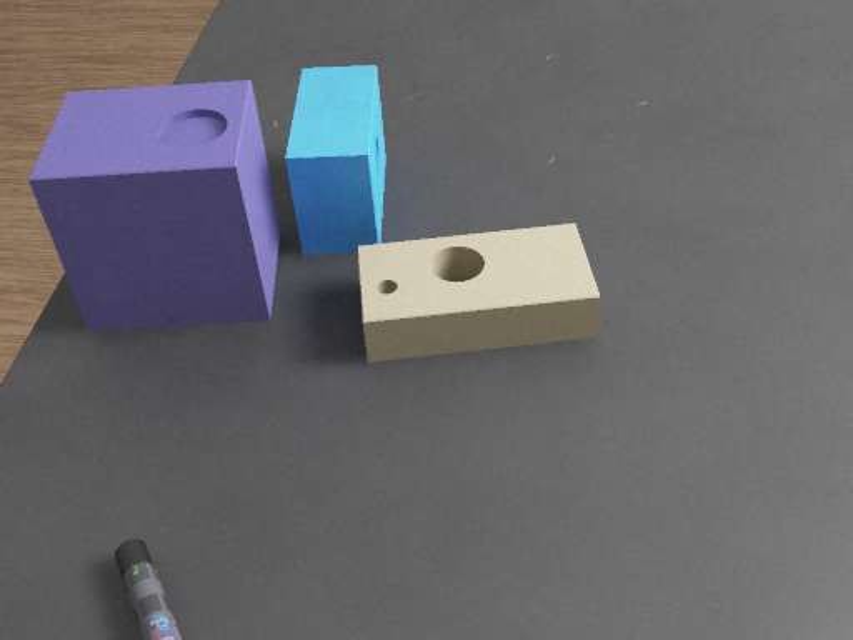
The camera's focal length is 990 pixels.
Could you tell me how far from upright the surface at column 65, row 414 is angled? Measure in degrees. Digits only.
90
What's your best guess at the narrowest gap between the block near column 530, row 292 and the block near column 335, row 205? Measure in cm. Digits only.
2
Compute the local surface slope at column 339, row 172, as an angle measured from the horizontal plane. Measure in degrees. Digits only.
90
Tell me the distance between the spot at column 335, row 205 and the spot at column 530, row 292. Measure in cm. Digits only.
9
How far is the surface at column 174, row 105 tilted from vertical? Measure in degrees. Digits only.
88
